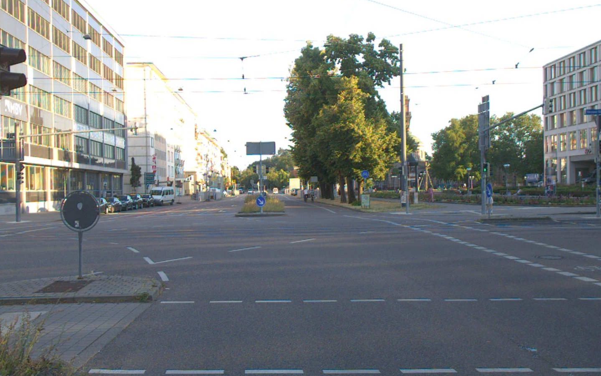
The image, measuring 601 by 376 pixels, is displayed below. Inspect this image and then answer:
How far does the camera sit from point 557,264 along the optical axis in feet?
47.1

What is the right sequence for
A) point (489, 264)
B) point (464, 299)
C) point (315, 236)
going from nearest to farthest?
1. point (464, 299)
2. point (489, 264)
3. point (315, 236)

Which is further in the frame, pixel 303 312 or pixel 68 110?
pixel 68 110

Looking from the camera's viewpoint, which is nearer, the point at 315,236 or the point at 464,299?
the point at 464,299

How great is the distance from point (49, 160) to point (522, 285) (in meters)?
59.3

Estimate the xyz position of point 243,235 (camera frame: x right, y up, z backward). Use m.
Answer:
(-1.96, -1.54, -23.05)

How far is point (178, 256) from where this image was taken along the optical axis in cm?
1624

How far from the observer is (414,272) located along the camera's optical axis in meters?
13.3

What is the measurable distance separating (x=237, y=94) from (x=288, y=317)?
21.1 m

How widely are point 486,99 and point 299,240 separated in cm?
2736

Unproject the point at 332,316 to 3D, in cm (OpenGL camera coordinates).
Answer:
(41, -157, -867)

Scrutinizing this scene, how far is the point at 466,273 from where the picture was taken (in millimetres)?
12906

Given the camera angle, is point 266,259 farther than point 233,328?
Yes

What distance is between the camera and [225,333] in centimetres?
765

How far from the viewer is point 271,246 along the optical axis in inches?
725

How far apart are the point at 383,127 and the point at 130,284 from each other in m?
51.7

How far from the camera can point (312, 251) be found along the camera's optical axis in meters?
17.2

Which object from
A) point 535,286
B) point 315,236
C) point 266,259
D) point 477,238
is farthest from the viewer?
point 315,236

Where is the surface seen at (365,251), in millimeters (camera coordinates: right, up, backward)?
(1644, -1533, -17157)

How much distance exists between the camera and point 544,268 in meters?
13.7

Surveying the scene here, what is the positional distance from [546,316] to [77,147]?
71250mm

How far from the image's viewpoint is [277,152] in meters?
46.2

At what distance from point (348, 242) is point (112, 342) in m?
12.9
